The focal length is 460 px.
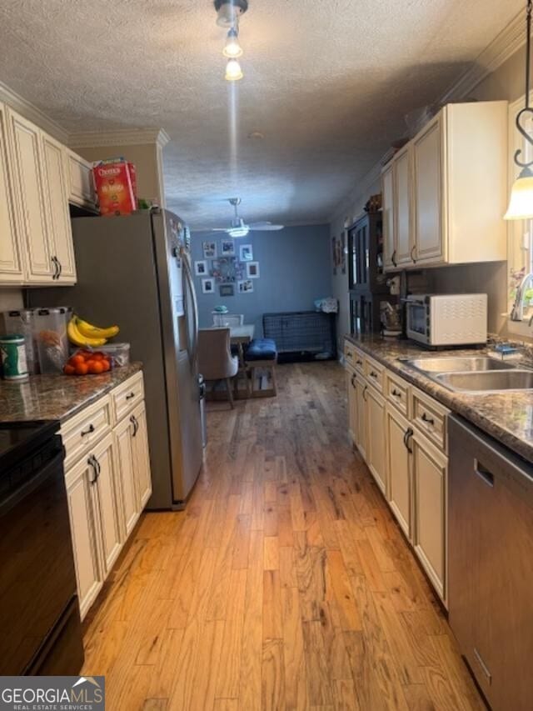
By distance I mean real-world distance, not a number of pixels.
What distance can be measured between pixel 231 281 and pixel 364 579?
6.91 m

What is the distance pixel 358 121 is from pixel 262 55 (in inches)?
49.5

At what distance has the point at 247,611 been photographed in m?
1.88

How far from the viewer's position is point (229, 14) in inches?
71.5

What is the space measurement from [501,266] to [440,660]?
184 cm

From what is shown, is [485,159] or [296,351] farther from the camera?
[296,351]

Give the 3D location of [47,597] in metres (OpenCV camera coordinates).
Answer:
(-0.66, 0.73, 1.39)

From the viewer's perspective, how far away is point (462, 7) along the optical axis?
198 centimetres

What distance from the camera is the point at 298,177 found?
492cm

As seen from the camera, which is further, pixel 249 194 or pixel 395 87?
pixel 249 194

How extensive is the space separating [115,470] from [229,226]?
6446 mm

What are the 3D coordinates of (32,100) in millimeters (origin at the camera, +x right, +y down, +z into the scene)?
(-1360, -1479, 2664)

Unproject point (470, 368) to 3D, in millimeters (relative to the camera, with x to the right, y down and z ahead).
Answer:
(1018, 62, 2287)

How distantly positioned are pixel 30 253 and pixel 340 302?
5964mm

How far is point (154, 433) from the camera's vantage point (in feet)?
9.15

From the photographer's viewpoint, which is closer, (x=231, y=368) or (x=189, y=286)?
(x=189, y=286)

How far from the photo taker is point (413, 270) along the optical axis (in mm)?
3365

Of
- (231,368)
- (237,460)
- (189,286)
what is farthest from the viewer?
(231,368)

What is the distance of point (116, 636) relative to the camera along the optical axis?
69.9 inches

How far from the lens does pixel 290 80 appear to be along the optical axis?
2.60m

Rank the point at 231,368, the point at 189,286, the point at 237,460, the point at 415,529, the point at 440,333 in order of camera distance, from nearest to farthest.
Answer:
the point at 415,529 → the point at 440,333 → the point at 189,286 → the point at 237,460 → the point at 231,368

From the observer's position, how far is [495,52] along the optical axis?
2.30 meters

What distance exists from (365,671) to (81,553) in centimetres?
109
